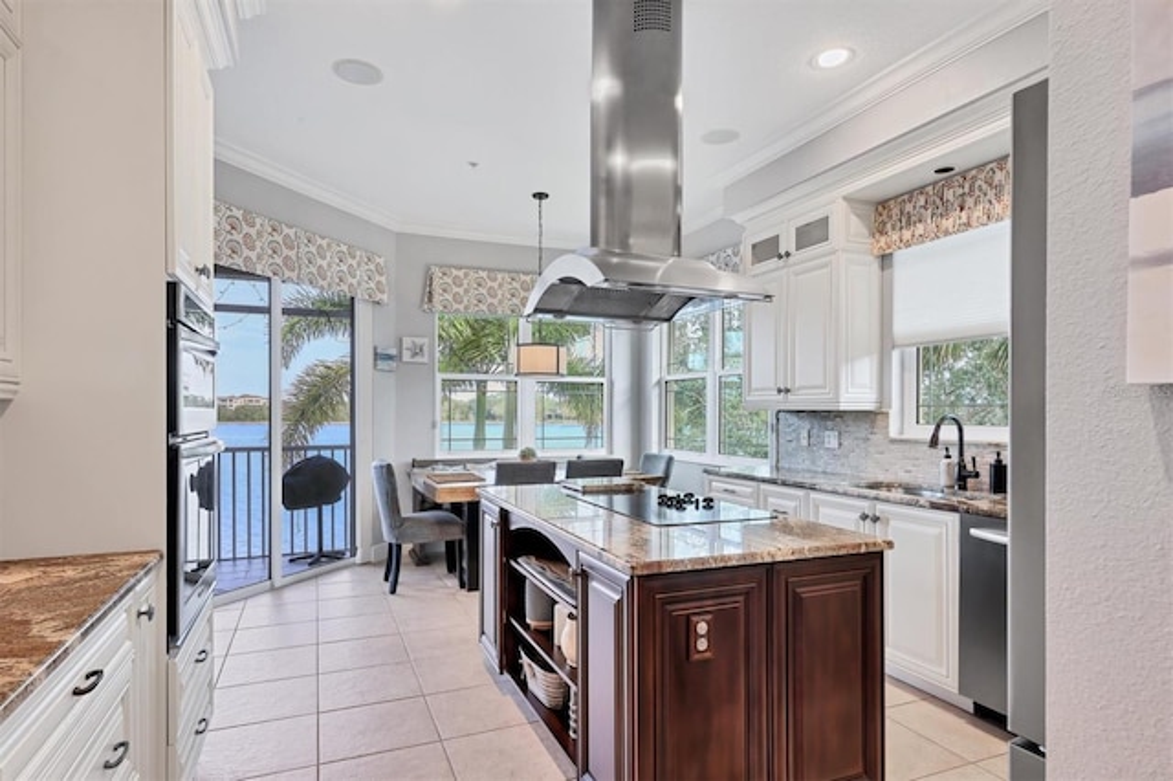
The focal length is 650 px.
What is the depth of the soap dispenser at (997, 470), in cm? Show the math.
Opposite edges: (998, 450), (997, 494)
Actual size: about 19.6 cm
Apparent size = sqrt((998 - 997)^2 + (494 - 450)^2) = 44 px
Distance from the camera = focal length * actual size / apparent size = 650 * 19.6 / 44 = 289.5 cm
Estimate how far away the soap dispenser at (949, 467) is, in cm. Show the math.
Opposite edges: (947, 446), (947, 488)
Actual size: about 20.4 cm
Apparent size = 488 - 446 = 42 px
Distance from the camera = focal length * actual size / apparent size = 650 * 20.4 / 42 = 315.7 cm
